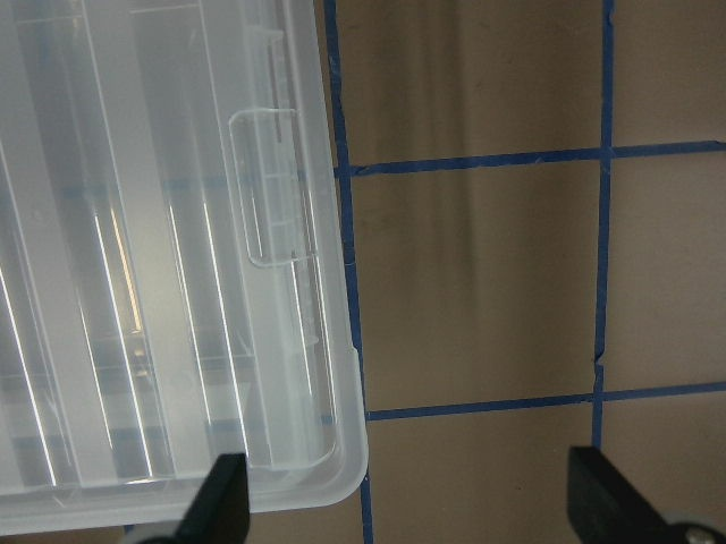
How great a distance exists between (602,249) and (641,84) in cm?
14.9

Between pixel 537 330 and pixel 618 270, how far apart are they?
0.309 feet

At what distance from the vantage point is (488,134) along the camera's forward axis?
1.527ft

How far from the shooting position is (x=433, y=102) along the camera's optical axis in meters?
0.458

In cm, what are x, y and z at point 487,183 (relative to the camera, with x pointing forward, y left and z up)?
(47.4, -10.9, 8.0)

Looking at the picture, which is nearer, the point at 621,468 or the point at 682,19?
the point at 682,19

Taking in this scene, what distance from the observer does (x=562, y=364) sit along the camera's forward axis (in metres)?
0.515

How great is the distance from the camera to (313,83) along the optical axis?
289mm

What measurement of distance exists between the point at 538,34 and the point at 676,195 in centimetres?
19.5

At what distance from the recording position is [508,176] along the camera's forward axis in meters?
0.474

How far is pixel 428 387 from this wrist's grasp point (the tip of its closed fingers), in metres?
0.362

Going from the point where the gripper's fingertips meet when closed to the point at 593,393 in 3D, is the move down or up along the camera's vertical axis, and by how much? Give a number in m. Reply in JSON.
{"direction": "down", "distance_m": 0.063}

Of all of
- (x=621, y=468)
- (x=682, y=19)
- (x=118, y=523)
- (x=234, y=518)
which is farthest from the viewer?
(x=621, y=468)

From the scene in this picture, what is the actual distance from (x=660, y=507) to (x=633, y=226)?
1.003ft

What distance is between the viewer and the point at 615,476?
0.414 feet

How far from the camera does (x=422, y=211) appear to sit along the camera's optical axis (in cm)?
47.8

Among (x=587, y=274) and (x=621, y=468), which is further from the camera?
(x=621, y=468)

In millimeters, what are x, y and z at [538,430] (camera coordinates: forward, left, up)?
(529, -173, -159)

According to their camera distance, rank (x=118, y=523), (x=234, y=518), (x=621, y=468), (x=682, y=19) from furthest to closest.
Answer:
(x=621, y=468)
(x=682, y=19)
(x=118, y=523)
(x=234, y=518)

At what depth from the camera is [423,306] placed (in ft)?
1.631

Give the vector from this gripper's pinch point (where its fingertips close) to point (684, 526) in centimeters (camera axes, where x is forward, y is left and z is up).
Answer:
(-5.6, -5.2, 0.7)

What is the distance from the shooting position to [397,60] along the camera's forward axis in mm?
449

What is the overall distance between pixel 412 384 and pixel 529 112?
27.3 cm

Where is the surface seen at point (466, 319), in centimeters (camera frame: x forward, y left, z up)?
(50.1, -9.6, -4.5)

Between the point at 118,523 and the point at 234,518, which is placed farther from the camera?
the point at 118,523

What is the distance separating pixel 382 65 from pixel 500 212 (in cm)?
16.6

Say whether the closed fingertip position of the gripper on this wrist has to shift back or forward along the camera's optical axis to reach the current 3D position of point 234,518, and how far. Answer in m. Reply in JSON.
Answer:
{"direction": "back", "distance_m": 0.029}
